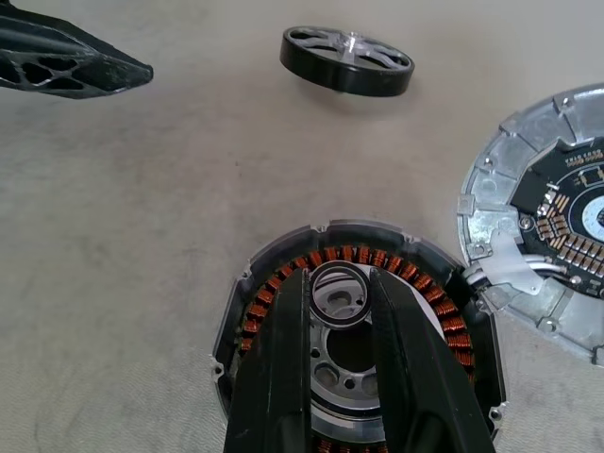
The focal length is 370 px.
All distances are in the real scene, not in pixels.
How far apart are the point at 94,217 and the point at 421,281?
14.9 cm

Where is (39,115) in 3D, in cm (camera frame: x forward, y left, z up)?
(22.7, 15.9, 6.8)

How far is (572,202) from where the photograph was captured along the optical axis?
126 millimetres

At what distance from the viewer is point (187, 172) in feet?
0.650

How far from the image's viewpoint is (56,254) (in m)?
0.164

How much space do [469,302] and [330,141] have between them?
0.397 ft

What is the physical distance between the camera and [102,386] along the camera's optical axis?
13.0 cm

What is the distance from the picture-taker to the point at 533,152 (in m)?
0.132

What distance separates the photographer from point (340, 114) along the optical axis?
229mm

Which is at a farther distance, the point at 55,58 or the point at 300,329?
the point at 55,58

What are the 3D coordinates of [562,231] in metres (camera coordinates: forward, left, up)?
(0.124, -0.089, -0.002)

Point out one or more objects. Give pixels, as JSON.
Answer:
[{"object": "small ring", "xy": [340, 293]}]

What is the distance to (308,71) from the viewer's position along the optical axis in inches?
8.33

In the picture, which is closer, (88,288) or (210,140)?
(88,288)

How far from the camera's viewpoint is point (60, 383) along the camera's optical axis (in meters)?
0.130

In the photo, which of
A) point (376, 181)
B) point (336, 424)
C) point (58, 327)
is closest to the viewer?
point (336, 424)

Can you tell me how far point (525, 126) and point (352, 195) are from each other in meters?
0.080

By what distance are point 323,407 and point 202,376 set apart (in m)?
0.048
